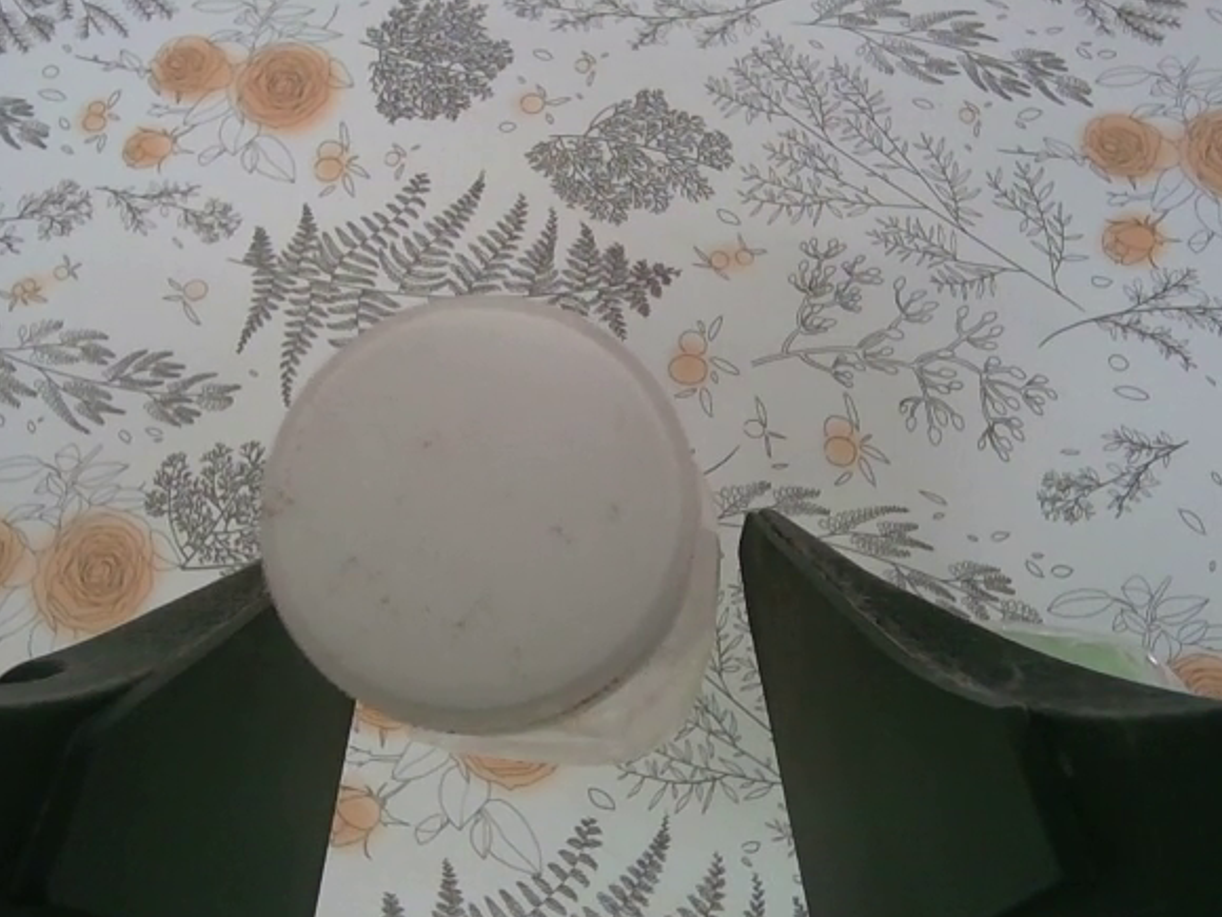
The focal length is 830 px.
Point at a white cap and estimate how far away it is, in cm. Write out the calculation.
Location: (483, 511)
Edge pixels: (265, 503), (696, 527)
Apparent span = √((696 − 265)² + (527 − 503)²) = 432 px
Physical span ≈ 3.8 cm
Distance = focal length × physical span ÷ apparent span = 830 × 3.8 ÷ 432 = 7.3 cm
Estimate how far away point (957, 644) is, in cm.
8.6
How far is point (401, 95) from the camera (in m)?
0.322
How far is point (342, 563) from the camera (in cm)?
7.1
